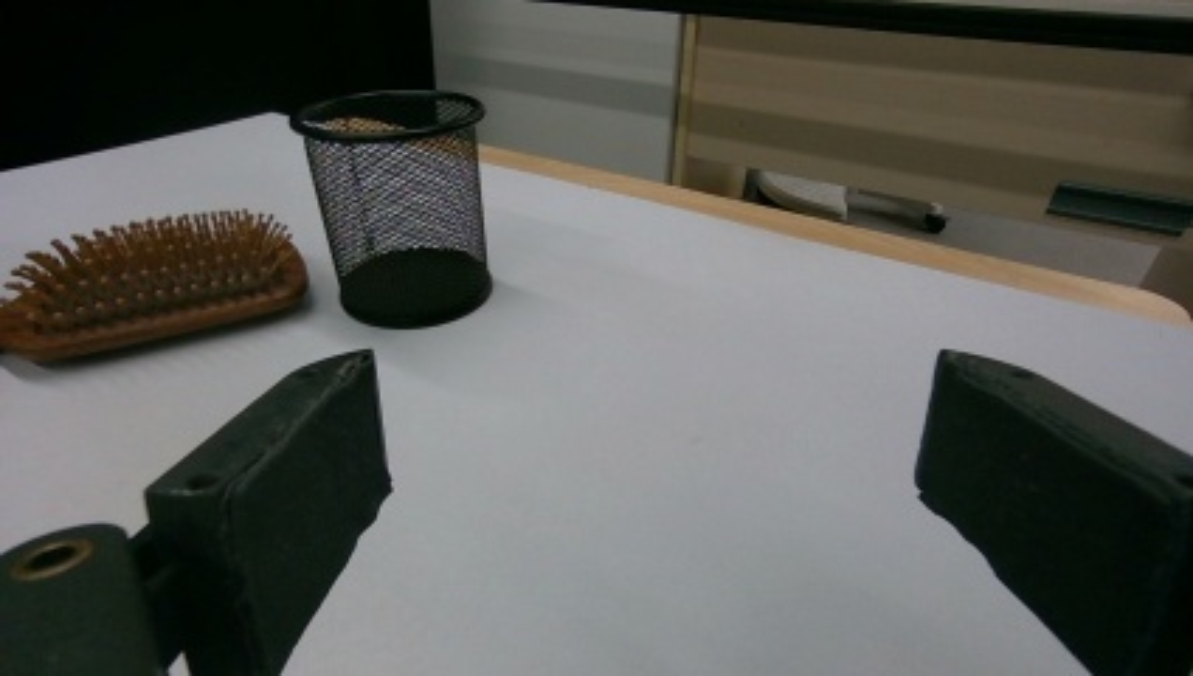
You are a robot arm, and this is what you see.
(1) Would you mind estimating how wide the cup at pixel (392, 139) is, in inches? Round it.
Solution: 3 in
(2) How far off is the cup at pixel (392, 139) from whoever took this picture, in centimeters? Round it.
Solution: 26 cm
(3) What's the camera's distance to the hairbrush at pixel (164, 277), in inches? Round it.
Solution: 12 in
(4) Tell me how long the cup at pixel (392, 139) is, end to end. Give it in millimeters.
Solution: 126 mm
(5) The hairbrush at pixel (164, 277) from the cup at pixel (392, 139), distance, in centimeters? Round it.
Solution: 14 cm
